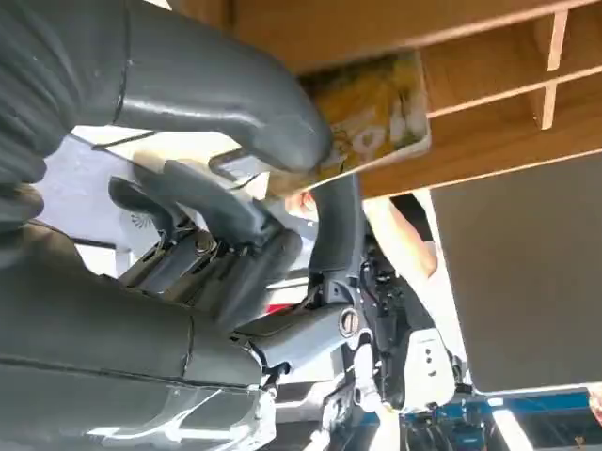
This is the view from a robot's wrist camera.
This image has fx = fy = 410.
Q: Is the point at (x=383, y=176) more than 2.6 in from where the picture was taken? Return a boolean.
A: True
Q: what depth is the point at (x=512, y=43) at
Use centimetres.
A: ~12.8 cm.
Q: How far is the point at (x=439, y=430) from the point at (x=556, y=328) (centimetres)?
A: ~206.3 cm.
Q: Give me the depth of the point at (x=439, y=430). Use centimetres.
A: ~196.8 cm.
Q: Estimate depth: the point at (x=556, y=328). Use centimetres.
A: ~22.6 cm.
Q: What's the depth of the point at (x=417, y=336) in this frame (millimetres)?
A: ~1976 mm.
